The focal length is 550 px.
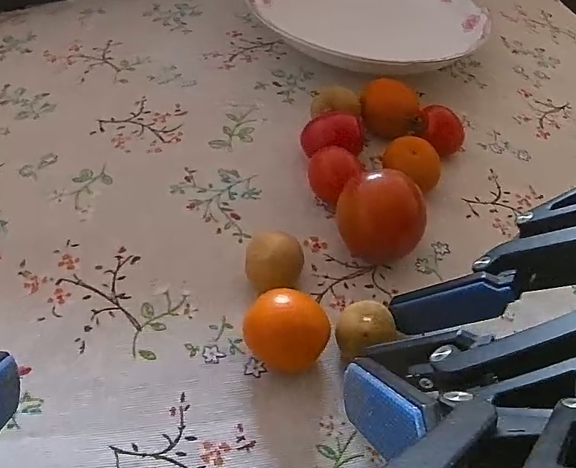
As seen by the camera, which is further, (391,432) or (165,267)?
(165,267)

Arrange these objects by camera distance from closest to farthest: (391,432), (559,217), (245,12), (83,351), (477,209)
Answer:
(391,432)
(559,217)
(83,351)
(477,209)
(245,12)

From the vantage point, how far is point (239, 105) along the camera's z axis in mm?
329

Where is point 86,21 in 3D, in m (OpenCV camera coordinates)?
(-0.155, -0.171, 0.393)

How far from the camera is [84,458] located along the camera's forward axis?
185 mm

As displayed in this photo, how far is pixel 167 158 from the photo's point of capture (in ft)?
0.971

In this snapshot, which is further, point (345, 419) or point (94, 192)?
point (94, 192)

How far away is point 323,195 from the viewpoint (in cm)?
27.2

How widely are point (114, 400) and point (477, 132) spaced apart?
0.261 meters

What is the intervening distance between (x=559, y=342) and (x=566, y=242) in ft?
0.157

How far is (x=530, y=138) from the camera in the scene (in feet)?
1.082

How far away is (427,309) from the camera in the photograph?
21.2cm

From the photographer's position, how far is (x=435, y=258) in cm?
26.4

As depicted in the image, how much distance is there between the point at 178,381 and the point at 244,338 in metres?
0.032

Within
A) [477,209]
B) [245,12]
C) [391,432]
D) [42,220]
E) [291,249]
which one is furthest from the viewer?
[245,12]

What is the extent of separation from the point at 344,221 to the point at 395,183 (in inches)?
1.13

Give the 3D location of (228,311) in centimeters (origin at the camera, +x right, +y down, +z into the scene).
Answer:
(-2.5, 3.4, 23.6)

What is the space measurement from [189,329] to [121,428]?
5.2 cm

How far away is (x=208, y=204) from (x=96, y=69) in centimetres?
15.1

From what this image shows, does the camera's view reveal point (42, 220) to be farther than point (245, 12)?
No

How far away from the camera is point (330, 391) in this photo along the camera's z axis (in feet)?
0.708

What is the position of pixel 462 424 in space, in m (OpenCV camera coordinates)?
(0.032, 0.033, 0.090)

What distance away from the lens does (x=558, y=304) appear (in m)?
0.251
